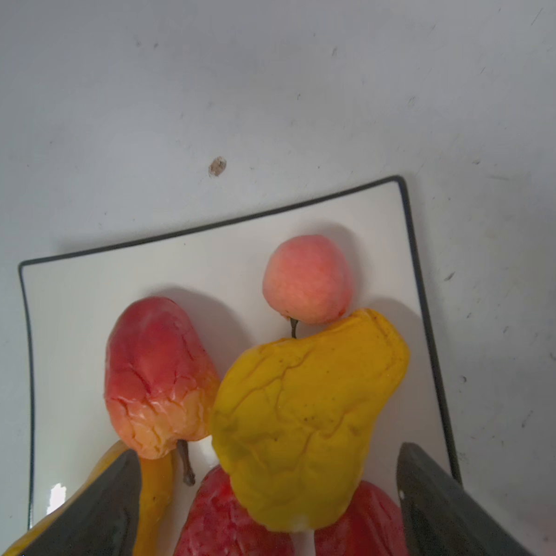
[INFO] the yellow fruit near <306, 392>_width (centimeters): 6
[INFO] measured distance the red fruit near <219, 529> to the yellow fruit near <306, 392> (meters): 0.06
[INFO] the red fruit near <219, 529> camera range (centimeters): 12
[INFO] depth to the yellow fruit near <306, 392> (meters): 0.11
